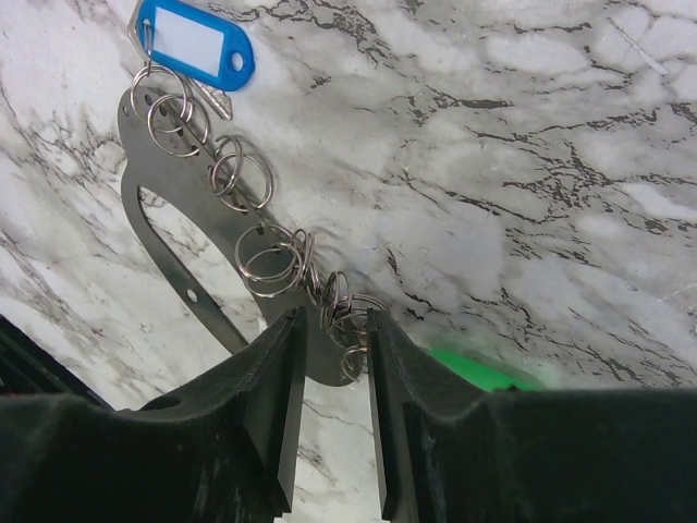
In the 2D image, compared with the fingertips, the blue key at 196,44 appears higher.
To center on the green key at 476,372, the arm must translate right.
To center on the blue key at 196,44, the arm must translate left.
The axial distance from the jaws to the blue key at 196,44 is 73 mm.
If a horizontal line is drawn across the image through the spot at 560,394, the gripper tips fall above it.
